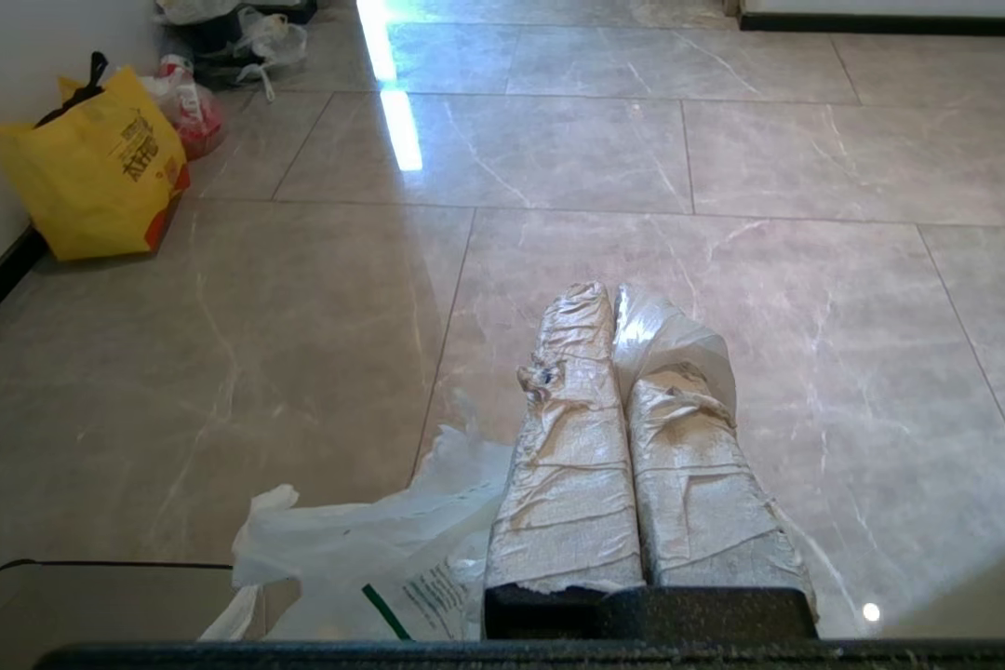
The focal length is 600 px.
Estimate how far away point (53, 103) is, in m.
1.135
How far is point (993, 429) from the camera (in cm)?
86.4
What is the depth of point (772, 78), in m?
1.498
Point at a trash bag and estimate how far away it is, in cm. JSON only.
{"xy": [95, 166], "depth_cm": 98.7}
